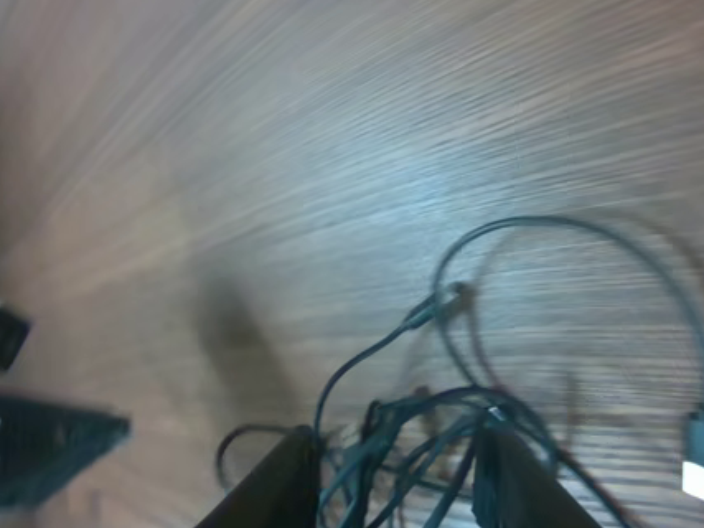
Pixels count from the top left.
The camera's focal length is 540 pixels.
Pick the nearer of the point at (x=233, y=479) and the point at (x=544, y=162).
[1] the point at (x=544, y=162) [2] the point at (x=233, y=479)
1
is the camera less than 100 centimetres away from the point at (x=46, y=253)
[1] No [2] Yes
2
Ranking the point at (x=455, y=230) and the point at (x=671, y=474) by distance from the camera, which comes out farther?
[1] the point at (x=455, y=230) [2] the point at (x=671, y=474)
1
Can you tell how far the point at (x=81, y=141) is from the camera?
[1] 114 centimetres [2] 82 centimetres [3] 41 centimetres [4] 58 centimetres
4
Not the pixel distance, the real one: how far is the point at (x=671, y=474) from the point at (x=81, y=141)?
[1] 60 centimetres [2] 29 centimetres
1
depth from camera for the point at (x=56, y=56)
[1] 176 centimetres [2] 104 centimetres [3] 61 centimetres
3
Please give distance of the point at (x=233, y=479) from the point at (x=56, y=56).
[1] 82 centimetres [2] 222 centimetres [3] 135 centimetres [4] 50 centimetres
4
